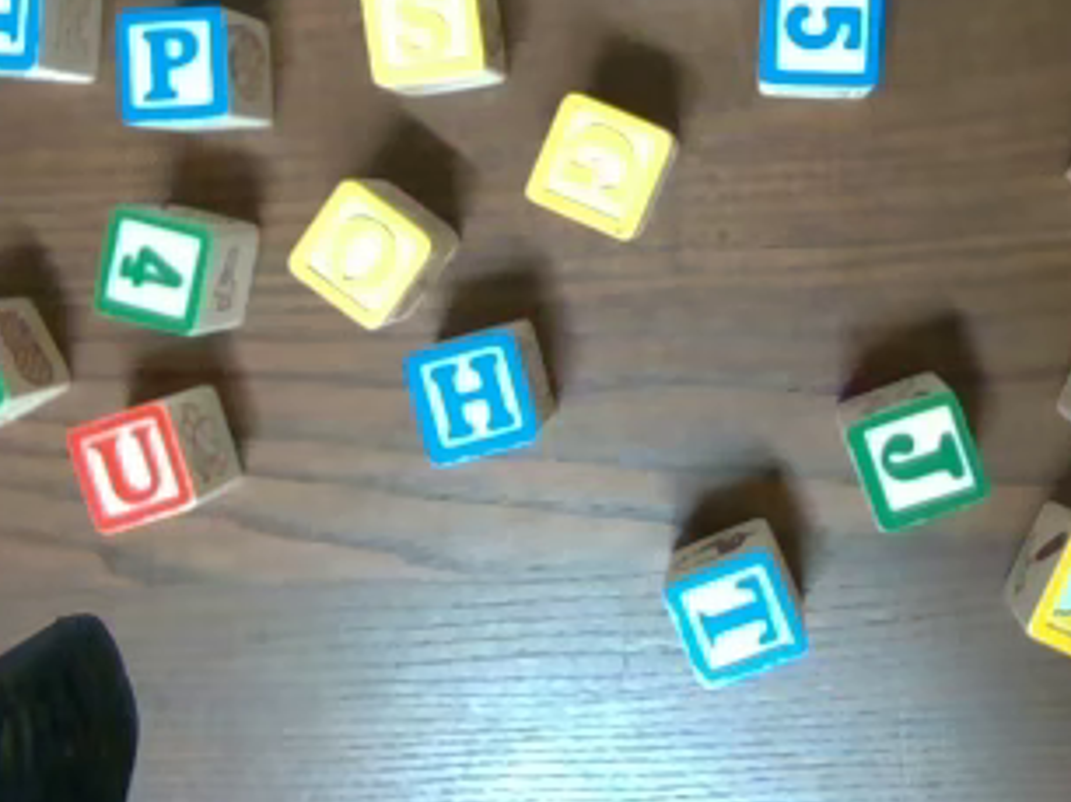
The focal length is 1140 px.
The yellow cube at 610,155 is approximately 3.2 centimetres in width.
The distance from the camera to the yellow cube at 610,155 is 29.3 centimetres.
